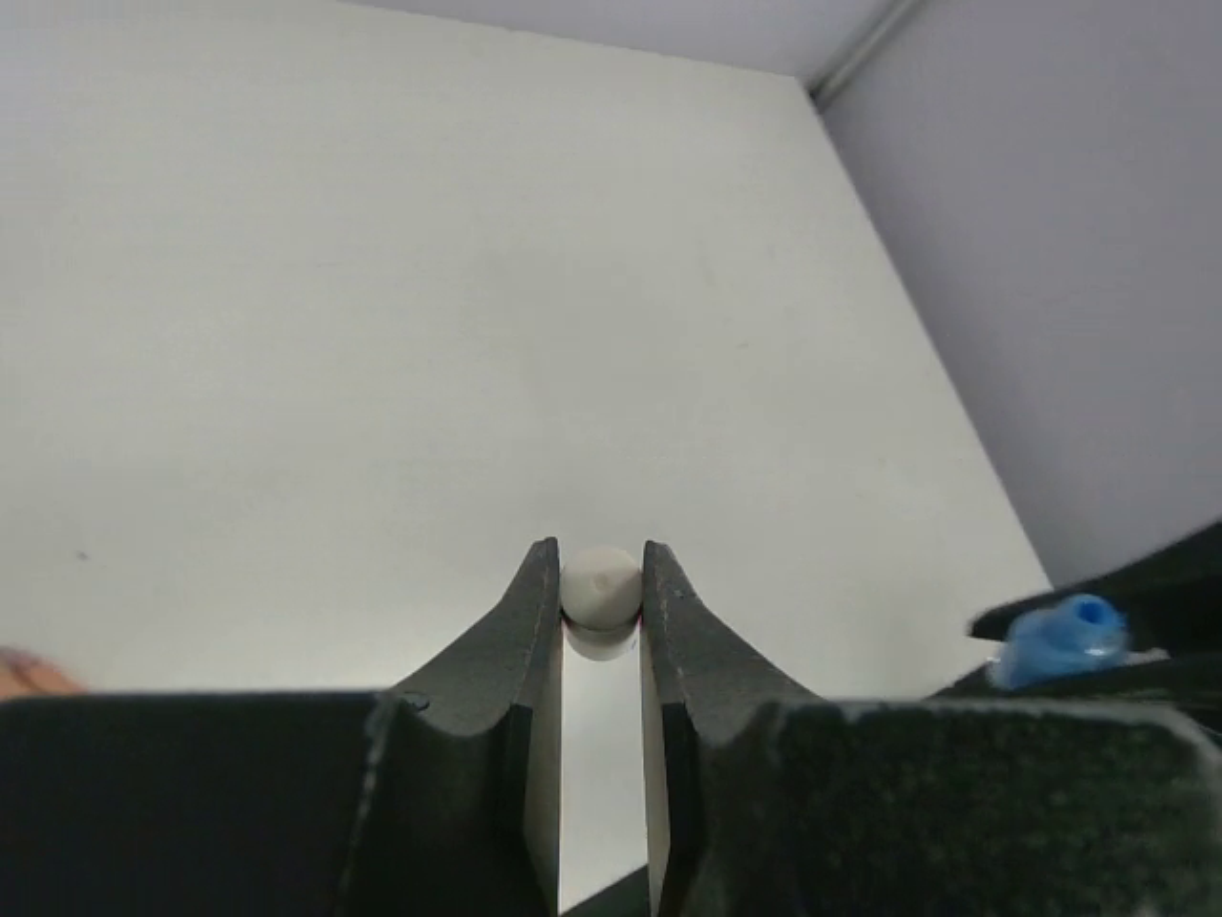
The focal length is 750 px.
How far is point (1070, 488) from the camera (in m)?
0.793
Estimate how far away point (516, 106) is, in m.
0.664
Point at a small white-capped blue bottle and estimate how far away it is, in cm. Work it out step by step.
Pixel: (1075, 639)
Edge pixels: (1048, 611), (1062, 674)
Apparent size = √((1062 − 1048)² + (674 − 611)²) = 65 px
Real size ≈ 1.9 cm
Distance from the camera = focal length × real size ÷ apparent size = 750 × 1.9 ÷ 65 = 21.9 cm
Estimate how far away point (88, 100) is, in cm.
47.9
